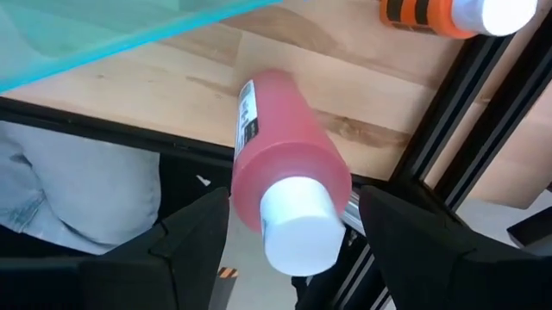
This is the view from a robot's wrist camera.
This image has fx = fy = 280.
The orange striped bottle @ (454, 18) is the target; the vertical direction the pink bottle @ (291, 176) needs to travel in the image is up.
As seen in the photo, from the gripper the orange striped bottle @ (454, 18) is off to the right.
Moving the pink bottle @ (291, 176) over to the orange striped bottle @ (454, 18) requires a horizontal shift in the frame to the right.
